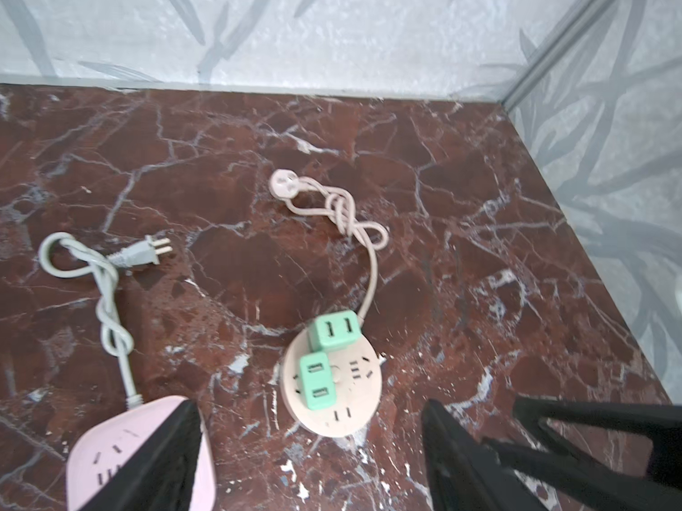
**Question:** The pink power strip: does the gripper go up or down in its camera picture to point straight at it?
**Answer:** down

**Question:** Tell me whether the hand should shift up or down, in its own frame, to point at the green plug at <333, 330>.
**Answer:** down

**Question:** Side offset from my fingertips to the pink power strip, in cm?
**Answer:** 16.0 centimeters to the left

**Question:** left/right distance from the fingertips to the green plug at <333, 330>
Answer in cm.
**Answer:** 2.2 centimeters to the right

